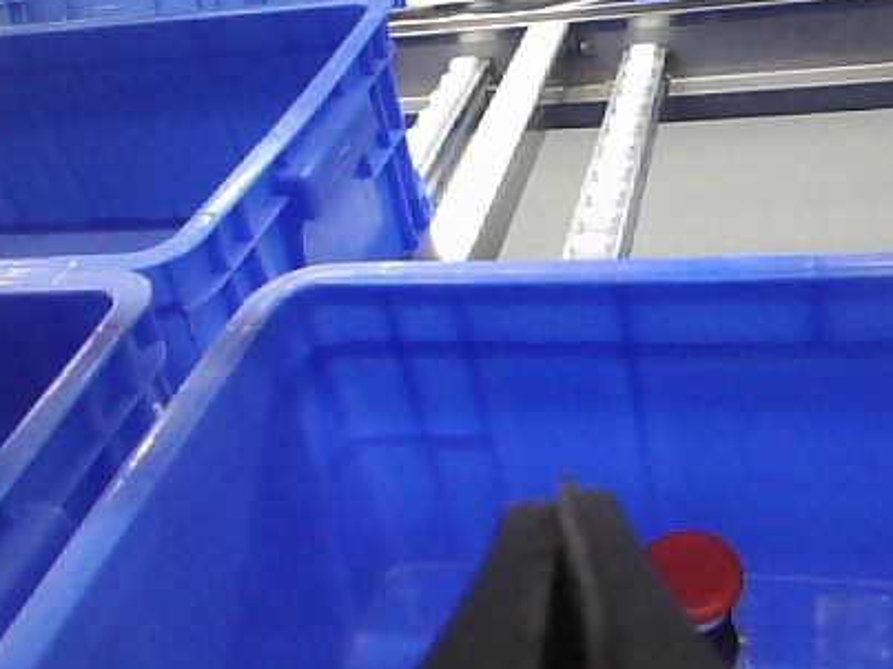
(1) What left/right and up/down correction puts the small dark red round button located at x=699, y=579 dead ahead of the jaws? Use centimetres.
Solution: Right by 5.2 centimetres; down by 15.4 centimetres.
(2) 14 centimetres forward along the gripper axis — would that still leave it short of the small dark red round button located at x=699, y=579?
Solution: Yes.
